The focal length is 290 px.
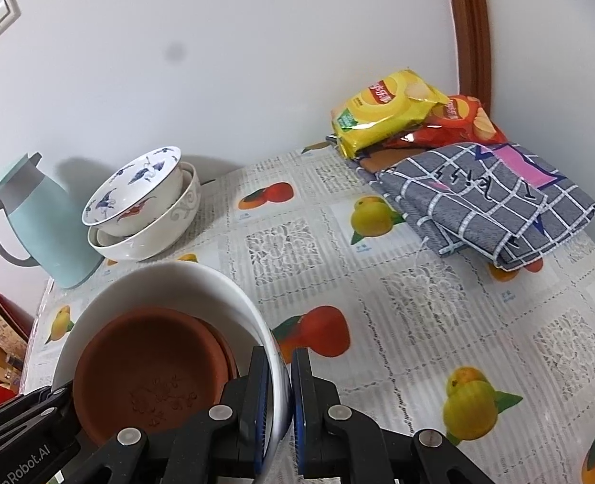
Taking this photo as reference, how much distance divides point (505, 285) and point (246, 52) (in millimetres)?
484

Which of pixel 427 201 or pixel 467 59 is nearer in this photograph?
pixel 427 201

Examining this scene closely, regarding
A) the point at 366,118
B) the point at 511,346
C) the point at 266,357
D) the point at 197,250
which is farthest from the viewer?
the point at 366,118

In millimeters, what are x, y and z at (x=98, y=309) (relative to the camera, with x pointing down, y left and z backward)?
(33, 107, -129)

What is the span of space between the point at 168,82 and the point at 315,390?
49.1cm

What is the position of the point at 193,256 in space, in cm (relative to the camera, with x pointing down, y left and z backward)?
(1.6, 13.3, -36.0)

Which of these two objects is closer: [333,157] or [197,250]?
[197,250]

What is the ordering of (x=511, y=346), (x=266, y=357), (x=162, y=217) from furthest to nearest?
(x=162, y=217) > (x=511, y=346) > (x=266, y=357)

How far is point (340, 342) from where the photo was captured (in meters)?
0.25

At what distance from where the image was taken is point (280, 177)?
1.521 feet

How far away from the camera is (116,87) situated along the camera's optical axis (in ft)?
1.21

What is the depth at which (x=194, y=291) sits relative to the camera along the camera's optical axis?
0.436ft

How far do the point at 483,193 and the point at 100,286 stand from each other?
0.55m

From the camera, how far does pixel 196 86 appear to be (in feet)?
1.38

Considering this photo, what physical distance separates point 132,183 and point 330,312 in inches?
15.62

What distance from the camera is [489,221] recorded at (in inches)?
9.27

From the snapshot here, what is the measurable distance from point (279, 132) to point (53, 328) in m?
0.52

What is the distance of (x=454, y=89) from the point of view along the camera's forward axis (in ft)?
1.73

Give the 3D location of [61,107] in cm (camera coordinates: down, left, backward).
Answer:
(-25.0, 39.2, -34.4)

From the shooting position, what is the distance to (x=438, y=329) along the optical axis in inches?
9.39

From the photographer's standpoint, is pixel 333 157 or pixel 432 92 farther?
pixel 333 157

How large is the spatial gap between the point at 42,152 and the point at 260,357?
0.57 meters

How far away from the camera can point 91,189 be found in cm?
45.5
